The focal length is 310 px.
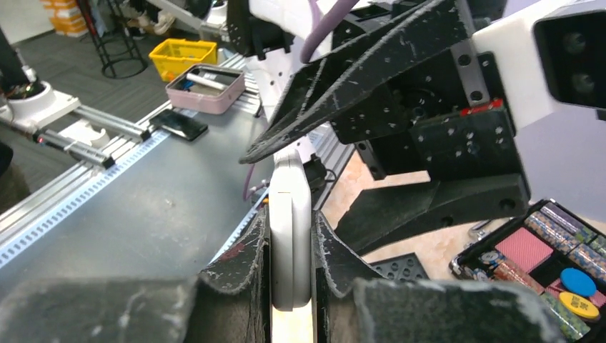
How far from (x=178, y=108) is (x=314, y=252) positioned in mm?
947

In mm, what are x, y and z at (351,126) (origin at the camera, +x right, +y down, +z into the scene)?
(32, -31, 205)

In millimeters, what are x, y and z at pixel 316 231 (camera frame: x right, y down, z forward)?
(5, 21, 112)

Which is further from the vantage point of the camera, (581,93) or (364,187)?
(364,187)

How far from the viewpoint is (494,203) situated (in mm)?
167

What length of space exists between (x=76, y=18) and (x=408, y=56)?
4249 mm

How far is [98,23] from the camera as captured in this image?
3.197m

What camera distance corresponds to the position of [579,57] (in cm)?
13.0

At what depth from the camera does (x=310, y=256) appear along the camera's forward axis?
0.296 ft

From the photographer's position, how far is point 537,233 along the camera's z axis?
59.8cm

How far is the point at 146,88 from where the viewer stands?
258.6cm

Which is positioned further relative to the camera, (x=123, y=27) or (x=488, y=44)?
(x=123, y=27)

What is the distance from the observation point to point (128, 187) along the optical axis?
27.89 inches

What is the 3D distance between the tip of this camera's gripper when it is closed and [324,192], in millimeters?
559

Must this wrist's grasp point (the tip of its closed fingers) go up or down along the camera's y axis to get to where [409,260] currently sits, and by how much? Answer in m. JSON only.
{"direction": "down", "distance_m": 0.142}

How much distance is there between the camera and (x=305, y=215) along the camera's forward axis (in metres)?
0.114

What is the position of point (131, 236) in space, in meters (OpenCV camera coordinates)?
(-0.345, 0.126, 0.617)

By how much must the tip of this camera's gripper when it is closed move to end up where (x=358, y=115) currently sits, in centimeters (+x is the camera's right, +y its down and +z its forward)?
(3.9, -5.8, 4.8)

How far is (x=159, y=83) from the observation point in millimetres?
2635

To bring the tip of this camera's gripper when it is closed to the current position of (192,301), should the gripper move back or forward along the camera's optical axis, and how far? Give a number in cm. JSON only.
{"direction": "back", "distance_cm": 11.6}

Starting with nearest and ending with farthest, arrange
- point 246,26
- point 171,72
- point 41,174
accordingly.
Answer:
1. point 246,26
2. point 41,174
3. point 171,72

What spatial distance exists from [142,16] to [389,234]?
3497 mm

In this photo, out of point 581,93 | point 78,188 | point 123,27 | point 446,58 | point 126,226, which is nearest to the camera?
point 581,93

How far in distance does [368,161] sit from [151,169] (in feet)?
2.197

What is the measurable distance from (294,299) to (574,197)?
2.793 ft

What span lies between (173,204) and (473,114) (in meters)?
0.642

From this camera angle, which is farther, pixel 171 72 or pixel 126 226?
pixel 171 72
